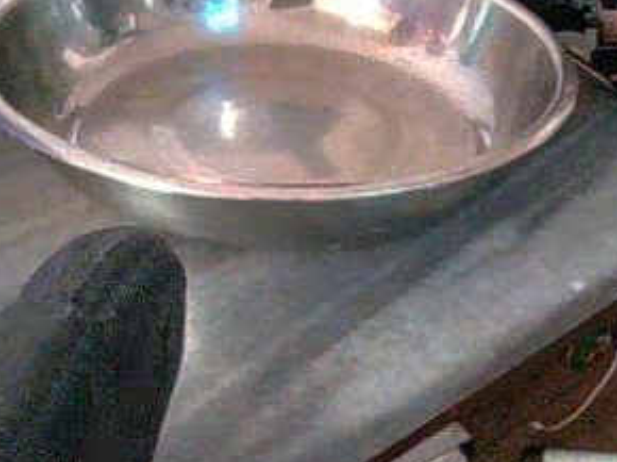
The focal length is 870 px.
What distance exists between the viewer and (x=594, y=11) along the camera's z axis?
0.923 feet

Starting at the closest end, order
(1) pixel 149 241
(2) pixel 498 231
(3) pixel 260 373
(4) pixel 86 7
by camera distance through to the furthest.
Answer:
(1) pixel 149 241
(3) pixel 260 373
(2) pixel 498 231
(4) pixel 86 7

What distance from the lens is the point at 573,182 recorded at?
24.5 centimetres

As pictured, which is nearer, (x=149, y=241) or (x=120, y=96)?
(x=149, y=241)

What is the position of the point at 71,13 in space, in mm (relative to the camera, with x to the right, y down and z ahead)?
(-68, -63, 261)

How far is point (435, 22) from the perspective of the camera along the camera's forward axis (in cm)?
28.4

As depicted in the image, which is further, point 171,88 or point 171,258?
point 171,88

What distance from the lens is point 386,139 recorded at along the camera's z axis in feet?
0.84

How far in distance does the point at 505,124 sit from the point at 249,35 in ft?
0.29

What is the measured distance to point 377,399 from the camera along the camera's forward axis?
0.18 metres

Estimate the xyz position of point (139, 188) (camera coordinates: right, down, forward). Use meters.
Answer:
(-0.036, -0.009, 0.191)

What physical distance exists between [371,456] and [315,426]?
15 millimetres

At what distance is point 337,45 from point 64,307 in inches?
8.73

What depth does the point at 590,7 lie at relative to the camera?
28.1cm

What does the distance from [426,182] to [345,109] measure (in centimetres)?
7.9

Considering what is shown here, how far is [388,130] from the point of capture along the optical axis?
25.8 cm

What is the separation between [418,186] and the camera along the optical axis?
0.623 ft

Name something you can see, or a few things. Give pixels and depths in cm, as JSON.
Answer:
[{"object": "steel bowl", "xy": [273, 84], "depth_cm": 27.0}]
